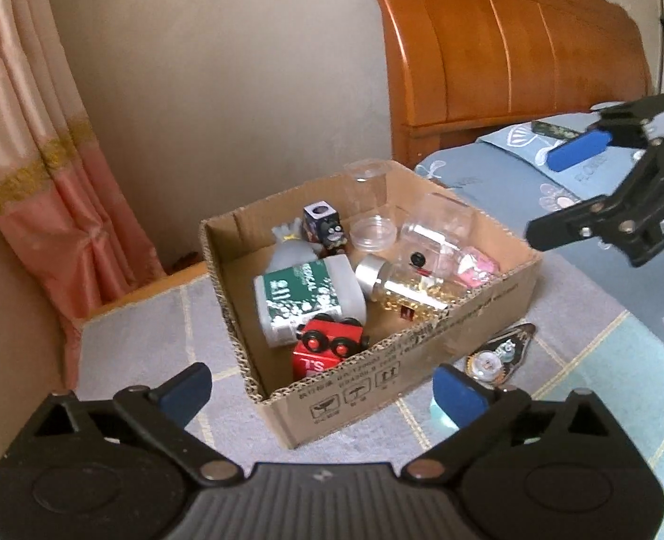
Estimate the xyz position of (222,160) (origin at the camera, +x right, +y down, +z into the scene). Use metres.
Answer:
(-0.279, -0.283, 0.841)

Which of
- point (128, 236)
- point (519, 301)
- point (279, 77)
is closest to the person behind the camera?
point (519, 301)

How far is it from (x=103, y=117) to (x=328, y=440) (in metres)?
0.829

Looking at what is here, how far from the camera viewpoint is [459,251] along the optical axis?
299 millimetres

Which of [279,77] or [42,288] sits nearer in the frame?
[42,288]

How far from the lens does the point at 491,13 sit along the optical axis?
71.6cm

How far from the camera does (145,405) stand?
84 millimetres

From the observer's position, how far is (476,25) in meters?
0.715

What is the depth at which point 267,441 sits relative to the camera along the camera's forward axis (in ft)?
0.804

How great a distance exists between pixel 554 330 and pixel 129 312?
1.533 ft

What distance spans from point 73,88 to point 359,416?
2.249 ft

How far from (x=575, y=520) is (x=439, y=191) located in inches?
14.15

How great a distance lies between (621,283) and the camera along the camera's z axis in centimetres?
44.9

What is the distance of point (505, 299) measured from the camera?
258 millimetres

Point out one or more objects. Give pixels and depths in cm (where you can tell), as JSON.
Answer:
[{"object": "grey checked bed cover", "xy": [138, 344], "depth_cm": 32.9}, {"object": "brown corrugated cardboard box", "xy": [374, 325]}, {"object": "flat black teardrop-shaped trinket", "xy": [501, 356], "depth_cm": 26.7}]

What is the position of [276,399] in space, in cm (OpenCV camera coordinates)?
(-3.1, 7.4, 19.0)

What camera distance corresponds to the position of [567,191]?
0.661 meters

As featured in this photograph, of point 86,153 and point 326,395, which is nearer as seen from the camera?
point 326,395
